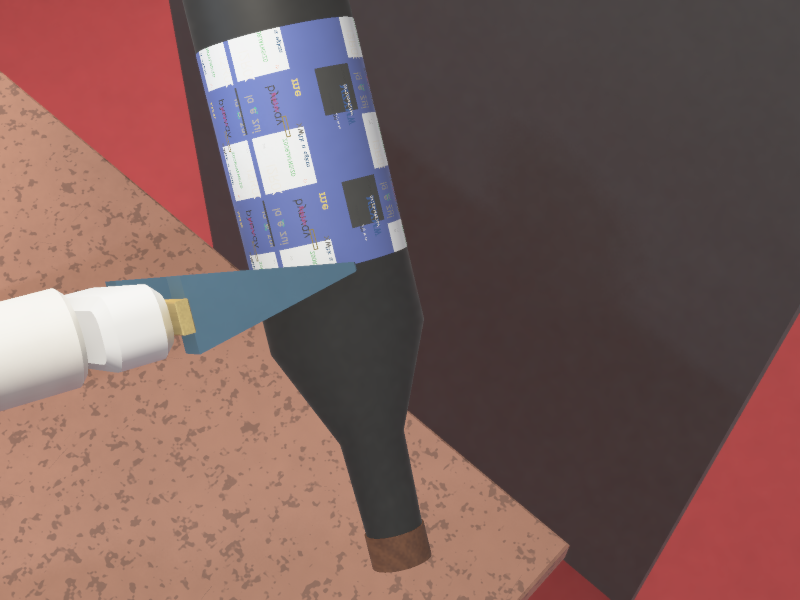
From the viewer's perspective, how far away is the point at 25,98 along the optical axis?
111.8cm

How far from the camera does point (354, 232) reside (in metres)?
0.59

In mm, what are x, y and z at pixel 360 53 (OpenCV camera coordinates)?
(-18, -115, 609)

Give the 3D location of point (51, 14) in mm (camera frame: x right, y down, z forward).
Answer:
(-593, -486, 2220)

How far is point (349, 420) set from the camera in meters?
0.61

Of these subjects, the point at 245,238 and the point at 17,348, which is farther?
the point at 245,238

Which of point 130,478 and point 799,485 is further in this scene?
point 799,485

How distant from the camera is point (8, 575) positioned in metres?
0.90

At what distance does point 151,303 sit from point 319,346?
93 millimetres

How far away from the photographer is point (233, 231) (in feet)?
5.95

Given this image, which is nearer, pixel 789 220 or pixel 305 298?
pixel 305 298

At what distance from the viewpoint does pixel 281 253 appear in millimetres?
592

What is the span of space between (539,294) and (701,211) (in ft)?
0.99

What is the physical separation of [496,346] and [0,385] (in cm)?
97.0

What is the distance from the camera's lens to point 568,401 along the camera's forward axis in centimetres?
142.8

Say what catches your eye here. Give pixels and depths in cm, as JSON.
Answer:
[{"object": "bottle", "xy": [318, 215], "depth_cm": 58.6}]

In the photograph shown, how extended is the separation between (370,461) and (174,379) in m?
0.40

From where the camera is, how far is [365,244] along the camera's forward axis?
59.3cm
